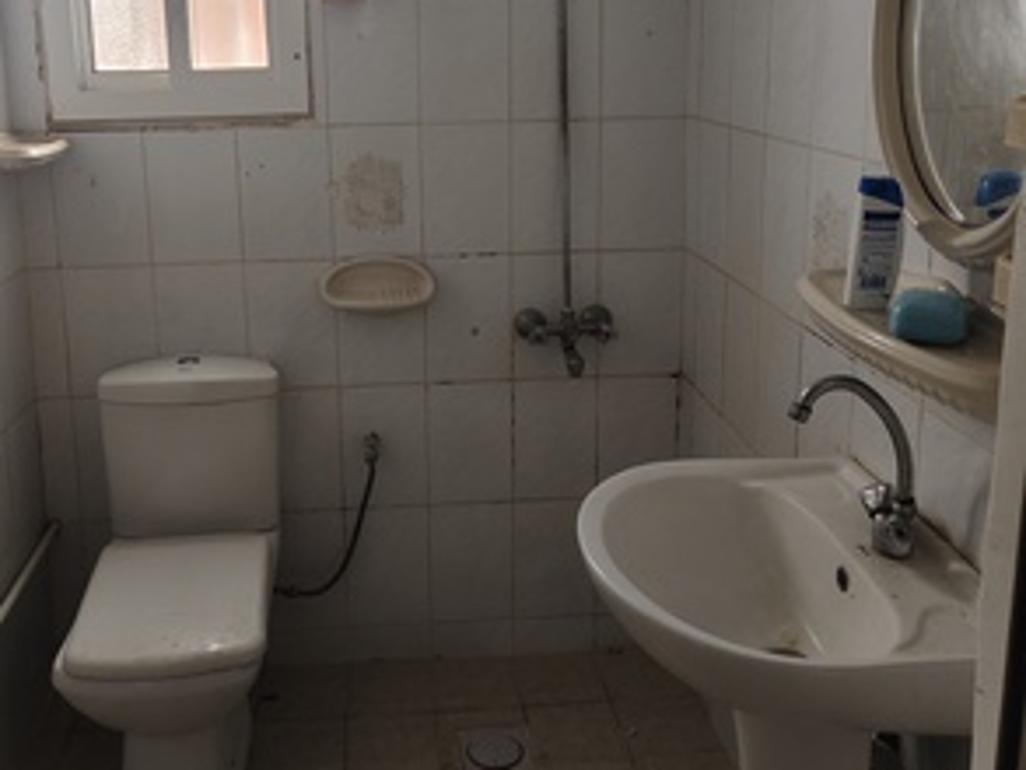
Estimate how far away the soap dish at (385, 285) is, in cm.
233.1
